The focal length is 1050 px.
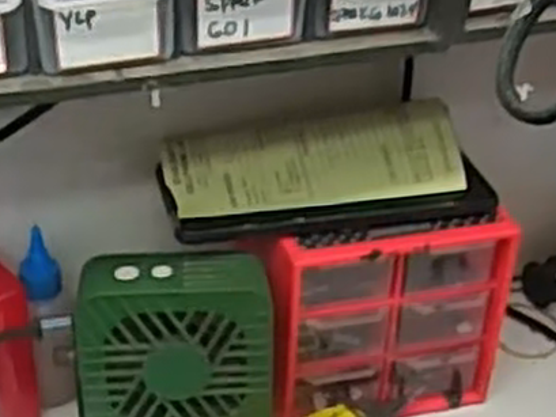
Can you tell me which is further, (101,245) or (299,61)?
(101,245)

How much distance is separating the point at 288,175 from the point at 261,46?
12.5 cm

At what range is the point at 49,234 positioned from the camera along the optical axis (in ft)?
1.840

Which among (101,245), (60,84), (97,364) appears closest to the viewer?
(60,84)

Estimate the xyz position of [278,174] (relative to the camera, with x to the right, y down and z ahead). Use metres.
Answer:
(0.000, -0.017, 0.545)

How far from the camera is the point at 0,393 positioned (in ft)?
1.825

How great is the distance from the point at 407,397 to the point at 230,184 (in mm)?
159

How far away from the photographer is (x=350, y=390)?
590 mm

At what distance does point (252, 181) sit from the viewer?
21.27 inches

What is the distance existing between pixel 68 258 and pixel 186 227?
84mm

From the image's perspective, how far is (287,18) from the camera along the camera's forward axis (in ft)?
1.391

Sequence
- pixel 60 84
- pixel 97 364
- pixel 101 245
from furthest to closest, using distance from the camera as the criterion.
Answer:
pixel 101 245
pixel 97 364
pixel 60 84

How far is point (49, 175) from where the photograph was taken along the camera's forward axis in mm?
552

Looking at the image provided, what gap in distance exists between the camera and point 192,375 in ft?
1.709

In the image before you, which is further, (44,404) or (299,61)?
(44,404)

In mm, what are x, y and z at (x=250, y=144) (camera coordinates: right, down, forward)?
(-14, -34, 555)

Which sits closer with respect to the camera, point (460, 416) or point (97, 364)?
point (97, 364)

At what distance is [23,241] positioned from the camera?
554 mm

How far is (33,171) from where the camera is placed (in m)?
0.550

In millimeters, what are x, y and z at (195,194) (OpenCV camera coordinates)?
(-42, -7, 534)

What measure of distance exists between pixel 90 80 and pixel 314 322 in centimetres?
20.4

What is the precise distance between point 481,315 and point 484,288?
24 millimetres

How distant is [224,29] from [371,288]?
194 millimetres
